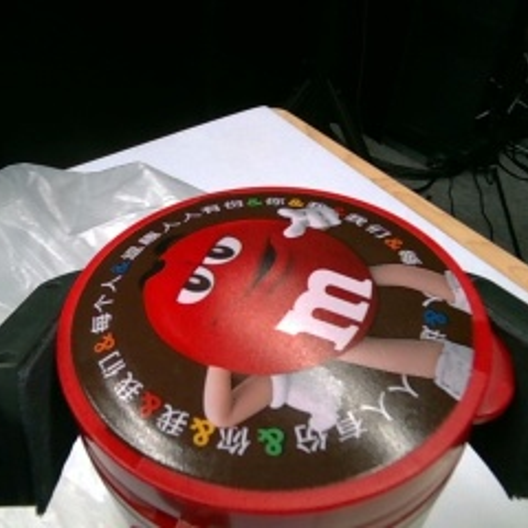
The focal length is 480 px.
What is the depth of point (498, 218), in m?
1.436
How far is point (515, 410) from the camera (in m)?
0.070
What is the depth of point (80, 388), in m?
0.066
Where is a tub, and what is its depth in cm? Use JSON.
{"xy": [271, 353], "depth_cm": 6.8}
